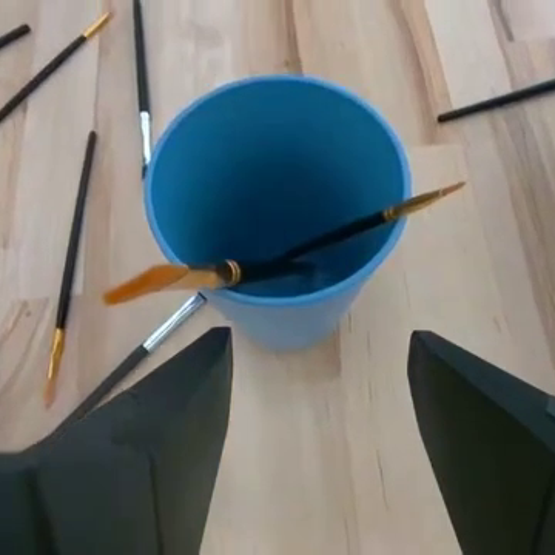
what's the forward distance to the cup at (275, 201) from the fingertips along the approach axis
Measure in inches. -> That'd be 5.1 in.
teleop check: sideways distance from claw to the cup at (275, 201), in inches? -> For the cup at (275, 201): 0.5 in to the left.
